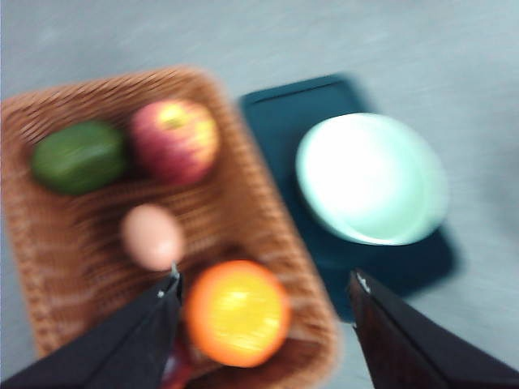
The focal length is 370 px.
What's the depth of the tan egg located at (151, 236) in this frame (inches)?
Estimated at 11.9 inches.
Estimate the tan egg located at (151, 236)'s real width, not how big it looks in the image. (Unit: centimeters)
The tan egg located at (151, 236): about 4.7 centimeters.
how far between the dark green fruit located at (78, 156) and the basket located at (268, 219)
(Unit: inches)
About 6.5 inches apart.
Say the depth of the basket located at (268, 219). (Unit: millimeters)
Approximately 321 millimeters.
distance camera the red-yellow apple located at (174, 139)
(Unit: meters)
Close to 0.305 meters.
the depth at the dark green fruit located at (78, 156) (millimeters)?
Roughly 301 millimeters.
